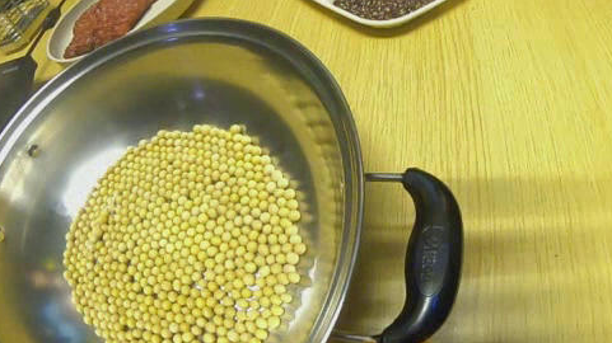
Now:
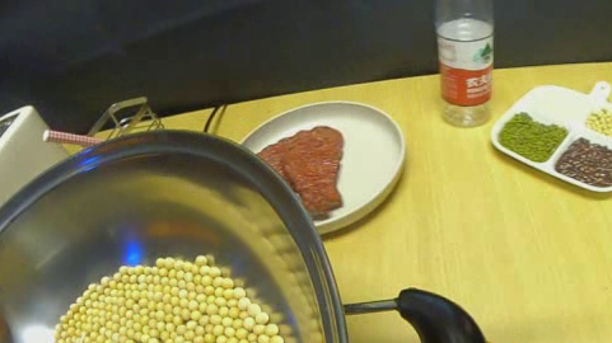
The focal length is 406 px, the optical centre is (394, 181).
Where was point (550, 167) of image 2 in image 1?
out of view
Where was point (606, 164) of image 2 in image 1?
[403, 1]
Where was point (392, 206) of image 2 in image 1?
hidden
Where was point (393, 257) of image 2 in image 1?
hidden
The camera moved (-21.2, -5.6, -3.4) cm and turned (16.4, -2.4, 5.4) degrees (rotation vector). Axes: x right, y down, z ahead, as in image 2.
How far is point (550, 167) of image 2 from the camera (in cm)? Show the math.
Match in image 1: out of view, so can't triangulate
Depth by eye ≈ 38.9 cm
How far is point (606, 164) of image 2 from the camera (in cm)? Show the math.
Match in image 1: (403, 1)
Lens distortion: too large to triangulate
Depth by eye ≈ 38.2 cm
